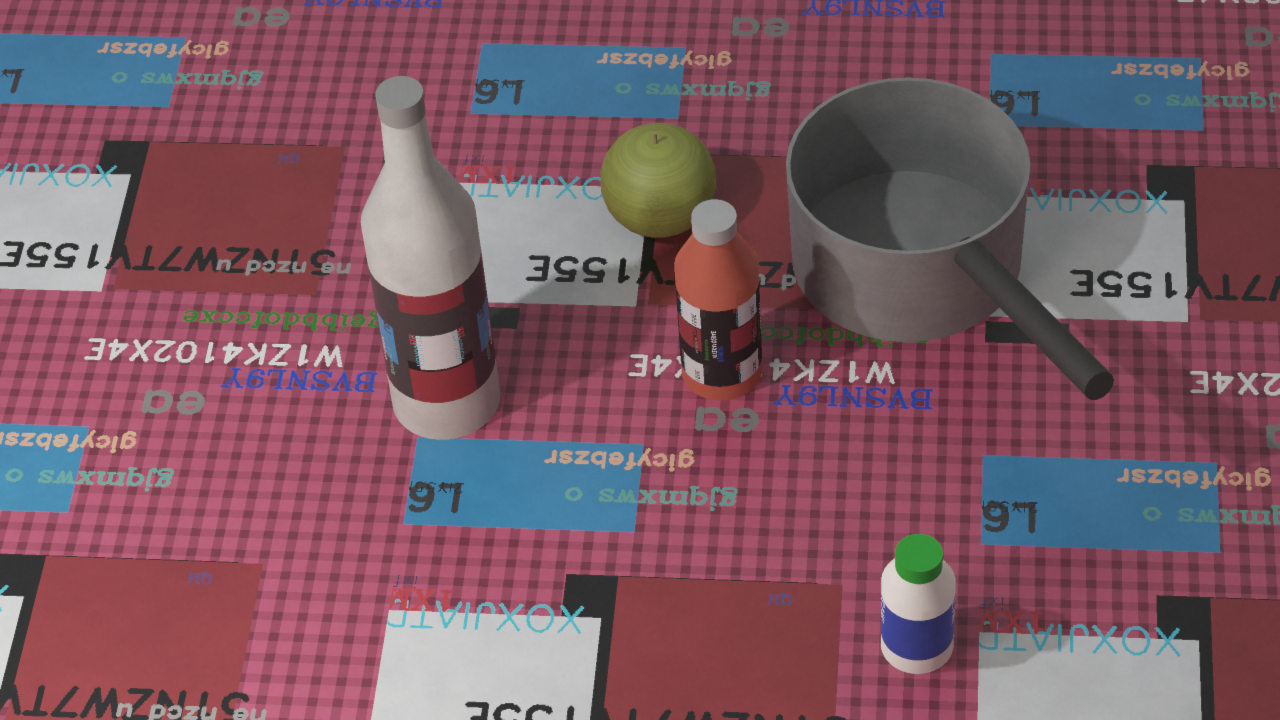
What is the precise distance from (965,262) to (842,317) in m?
0.118

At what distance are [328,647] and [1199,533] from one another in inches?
22.96

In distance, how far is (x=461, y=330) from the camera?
7.100 feet

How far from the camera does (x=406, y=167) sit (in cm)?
206.7

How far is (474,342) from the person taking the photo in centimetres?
218.3

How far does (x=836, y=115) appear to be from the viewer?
2.315 meters

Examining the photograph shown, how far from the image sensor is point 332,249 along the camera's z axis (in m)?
2.363

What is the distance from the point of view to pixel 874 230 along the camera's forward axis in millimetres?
2342

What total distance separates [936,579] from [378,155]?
0.616 metres

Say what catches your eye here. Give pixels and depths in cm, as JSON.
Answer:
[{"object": "bottle", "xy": [917, 606], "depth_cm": 204.1}]

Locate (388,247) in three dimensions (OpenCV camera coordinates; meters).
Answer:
(-0.163, -0.073, 2.101)

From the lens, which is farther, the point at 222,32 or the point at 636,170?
the point at 222,32

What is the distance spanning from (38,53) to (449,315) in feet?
1.779

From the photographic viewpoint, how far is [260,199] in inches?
94.48

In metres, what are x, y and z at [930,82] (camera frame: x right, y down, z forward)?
(0.207, -0.198, 2.308)

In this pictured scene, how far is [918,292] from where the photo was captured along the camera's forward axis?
7.333ft

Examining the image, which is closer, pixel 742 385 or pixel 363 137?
pixel 742 385

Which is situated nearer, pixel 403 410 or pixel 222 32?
pixel 403 410
